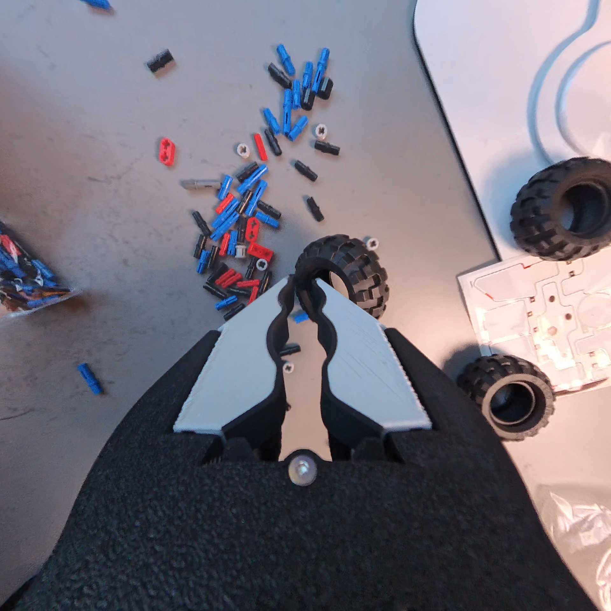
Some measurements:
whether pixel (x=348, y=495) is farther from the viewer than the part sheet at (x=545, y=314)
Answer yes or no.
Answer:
no
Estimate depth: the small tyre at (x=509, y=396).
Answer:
~6.9 inches
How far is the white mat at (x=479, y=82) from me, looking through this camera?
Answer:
~6.1 inches
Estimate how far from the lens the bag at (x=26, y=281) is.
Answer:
~6.6 inches
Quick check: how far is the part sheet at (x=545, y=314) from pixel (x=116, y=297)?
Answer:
~11.6 inches
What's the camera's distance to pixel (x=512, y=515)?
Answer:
~1.9 inches
